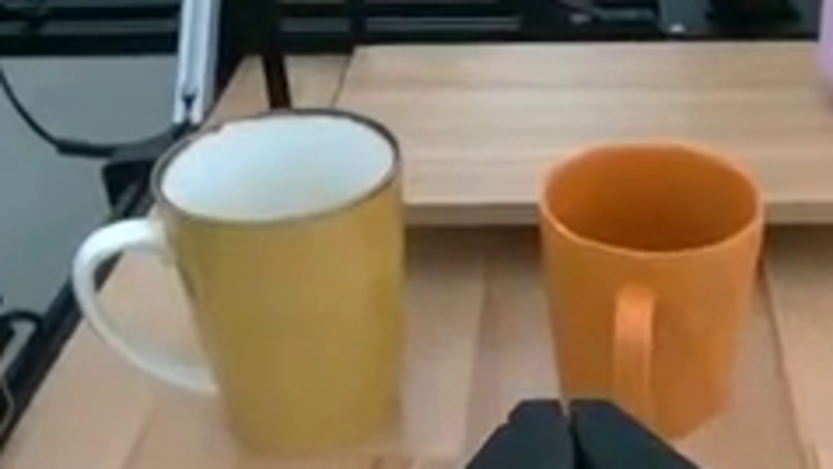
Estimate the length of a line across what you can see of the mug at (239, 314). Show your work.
True size ≈ 13.1 cm
Edge pixels: (239, 120), (239, 439)
Apparent size = 439 - 120 = 319 px
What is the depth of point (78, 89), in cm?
252.4
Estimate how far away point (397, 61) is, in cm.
69.9
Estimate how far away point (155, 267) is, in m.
0.598
